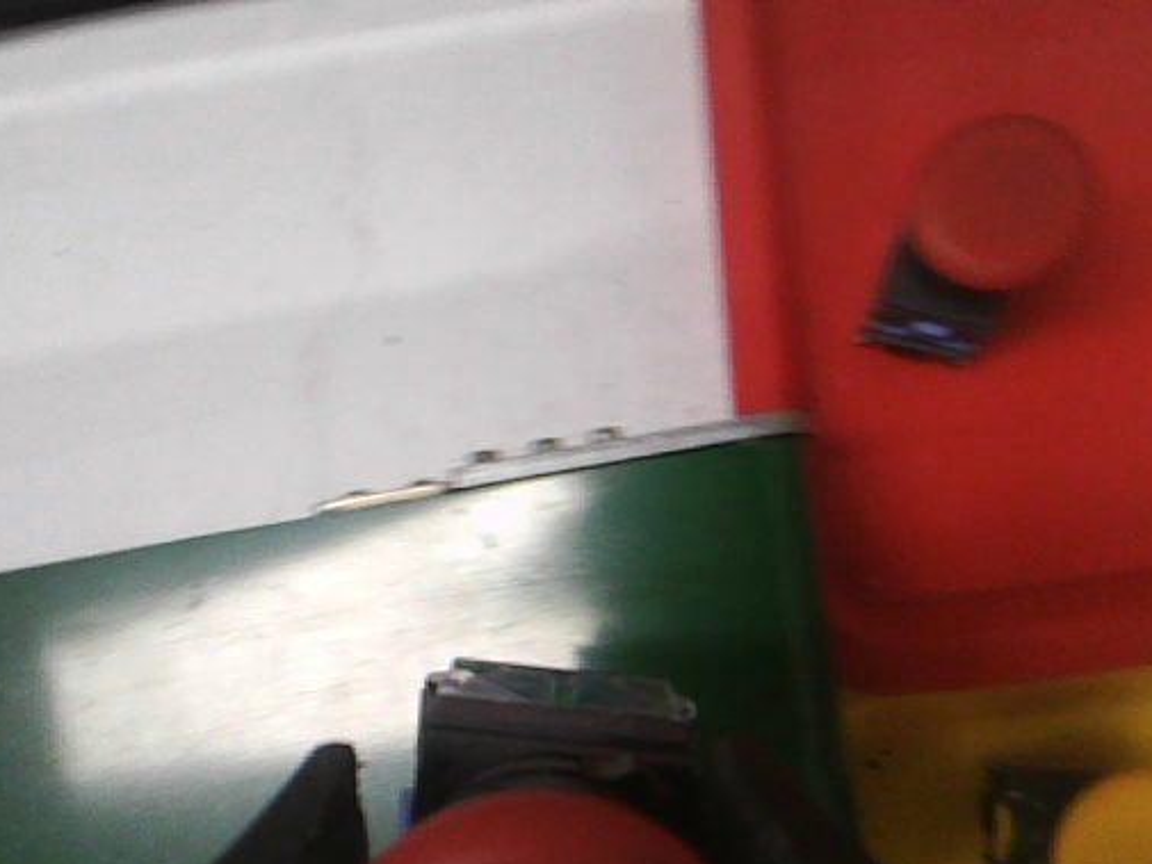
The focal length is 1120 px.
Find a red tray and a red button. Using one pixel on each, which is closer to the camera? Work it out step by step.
Red tray: at (1045, 507), depth ≈ 30.0 cm
Red button: at (1004, 192), depth ≈ 23.8 cm
Comparison: 23.8 < 30.0
Answer: red button
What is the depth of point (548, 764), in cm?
11.0
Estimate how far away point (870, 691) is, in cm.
27.3
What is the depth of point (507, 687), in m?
0.117
